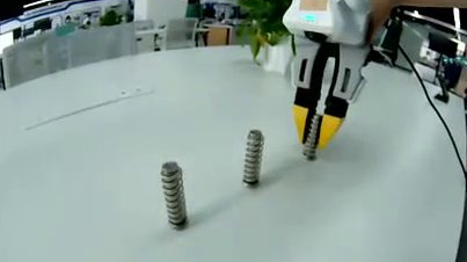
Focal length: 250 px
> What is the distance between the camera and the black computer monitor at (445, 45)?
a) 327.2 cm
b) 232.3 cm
a
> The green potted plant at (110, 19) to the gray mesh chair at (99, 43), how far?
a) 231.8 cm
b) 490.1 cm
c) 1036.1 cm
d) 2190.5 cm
a
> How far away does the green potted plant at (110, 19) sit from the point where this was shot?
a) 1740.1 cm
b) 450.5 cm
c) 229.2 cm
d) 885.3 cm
c
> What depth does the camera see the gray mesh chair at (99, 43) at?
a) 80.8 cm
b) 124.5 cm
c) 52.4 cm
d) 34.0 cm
a
